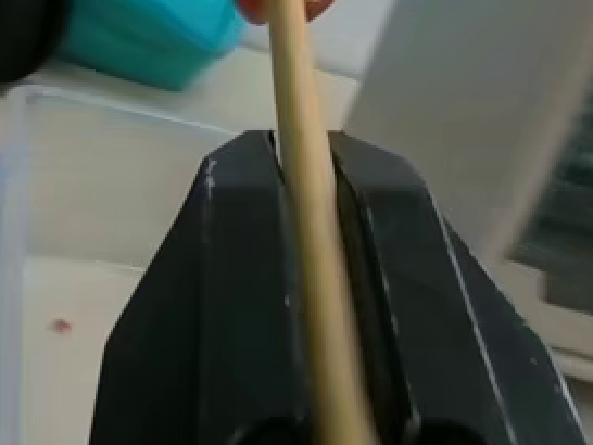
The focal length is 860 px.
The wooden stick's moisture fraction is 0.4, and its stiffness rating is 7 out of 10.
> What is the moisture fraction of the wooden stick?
The wooden stick's moisture fraction is 0.4.
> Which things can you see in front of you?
Wooden stick, black gripper jaws, clear container, teal object, something red
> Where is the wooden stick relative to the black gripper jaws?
Between the two jaws
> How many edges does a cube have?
A cube has 12 edges.
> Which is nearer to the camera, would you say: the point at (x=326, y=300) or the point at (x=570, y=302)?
Comparing the point at (x=326, y=300) with the point at (x=570, y=302), the nearer to the camera is the point at (x=326, y=300).
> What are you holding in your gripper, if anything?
I'm holding a long, thin, pale wooden stick between my dark jaws.
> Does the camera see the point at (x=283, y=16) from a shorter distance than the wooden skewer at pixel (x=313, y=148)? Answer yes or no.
No.
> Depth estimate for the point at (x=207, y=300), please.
From where the picture was taken, the point at (x=207, y=300) is about 0.066 metres away.
